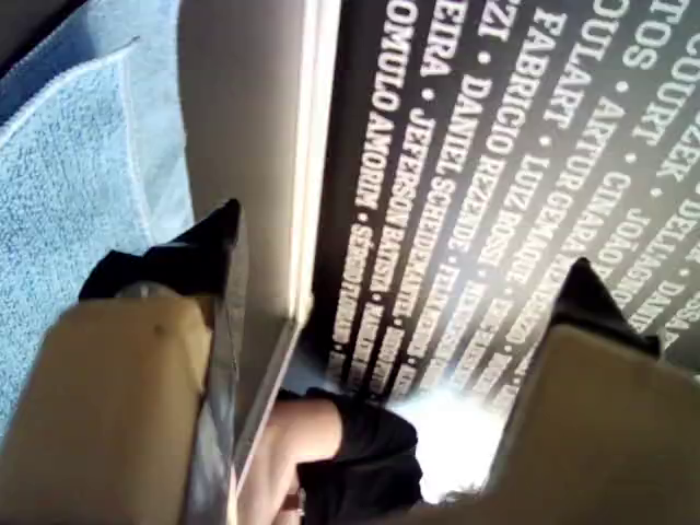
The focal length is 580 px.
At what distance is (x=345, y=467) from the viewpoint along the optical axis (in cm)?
101.2

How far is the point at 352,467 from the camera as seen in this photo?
1.017 meters
